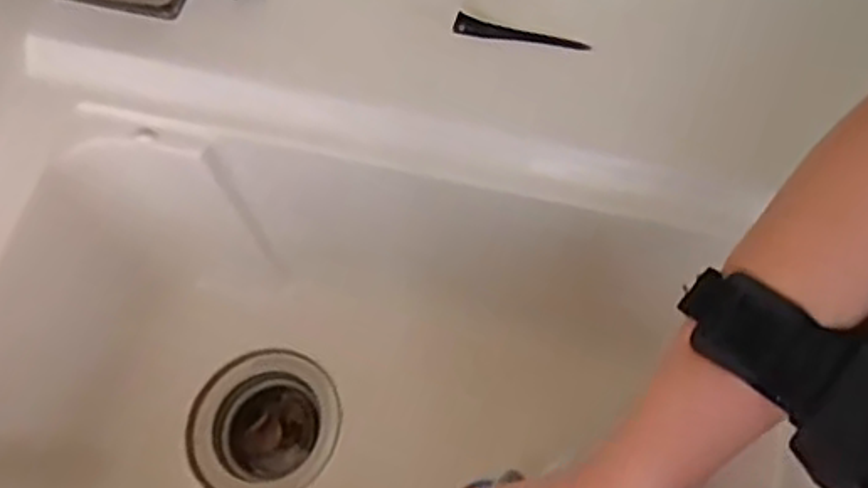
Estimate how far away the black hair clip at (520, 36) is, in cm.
60.5
